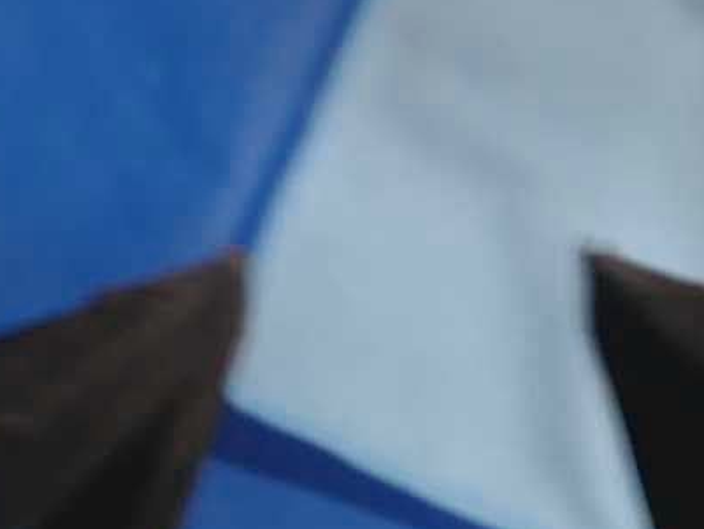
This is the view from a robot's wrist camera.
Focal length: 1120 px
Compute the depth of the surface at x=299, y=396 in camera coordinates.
About 267 millimeters.

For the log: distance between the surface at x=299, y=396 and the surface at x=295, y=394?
About 1 millimeter.

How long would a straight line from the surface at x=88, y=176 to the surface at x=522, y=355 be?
About 124 millimeters.

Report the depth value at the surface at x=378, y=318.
About 274 millimeters.

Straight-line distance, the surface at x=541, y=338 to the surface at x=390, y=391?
About 39 millimeters.

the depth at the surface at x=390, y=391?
About 266 millimeters.

